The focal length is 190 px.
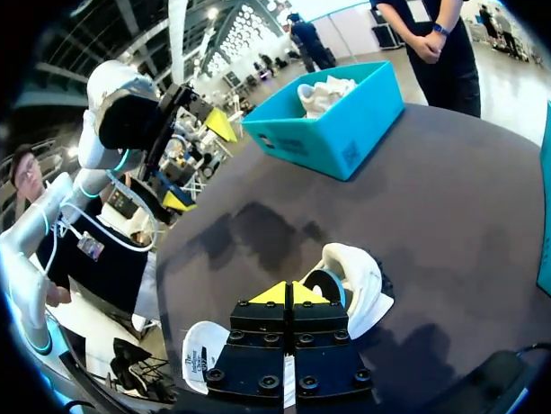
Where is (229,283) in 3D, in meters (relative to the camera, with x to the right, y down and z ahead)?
(-0.100, 0.163, 0.373)

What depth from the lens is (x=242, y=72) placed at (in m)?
5.511

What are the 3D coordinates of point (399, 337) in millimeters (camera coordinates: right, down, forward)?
(146, 157, 151)

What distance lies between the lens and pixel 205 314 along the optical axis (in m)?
0.358

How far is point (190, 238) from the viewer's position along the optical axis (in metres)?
0.613

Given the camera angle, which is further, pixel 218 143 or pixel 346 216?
pixel 218 143

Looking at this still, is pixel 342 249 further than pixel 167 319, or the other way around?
pixel 167 319

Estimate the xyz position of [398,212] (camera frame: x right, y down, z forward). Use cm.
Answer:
(19.0, 0.8, 24.9)

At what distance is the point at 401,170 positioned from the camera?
28.6cm

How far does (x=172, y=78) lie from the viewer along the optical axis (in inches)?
193.27

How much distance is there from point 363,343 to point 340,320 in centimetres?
18.1

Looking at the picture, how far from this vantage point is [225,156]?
10.889 feet

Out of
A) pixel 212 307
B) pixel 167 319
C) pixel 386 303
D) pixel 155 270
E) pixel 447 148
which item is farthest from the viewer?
pixel 155 270

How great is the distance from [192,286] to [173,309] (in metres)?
0.118

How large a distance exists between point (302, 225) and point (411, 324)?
0.254 metres

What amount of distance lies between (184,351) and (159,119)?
0.791 feet

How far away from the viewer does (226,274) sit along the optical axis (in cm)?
39.8

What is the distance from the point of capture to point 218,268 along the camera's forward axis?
424 mm

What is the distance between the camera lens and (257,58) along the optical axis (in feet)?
17.759

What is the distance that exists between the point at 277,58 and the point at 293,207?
7470 millimetres

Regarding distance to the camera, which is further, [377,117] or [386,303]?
[377,117]

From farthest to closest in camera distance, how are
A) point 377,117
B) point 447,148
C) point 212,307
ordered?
point 212,307 > point 377,117 > point 447,148

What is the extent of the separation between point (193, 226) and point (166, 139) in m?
0.500
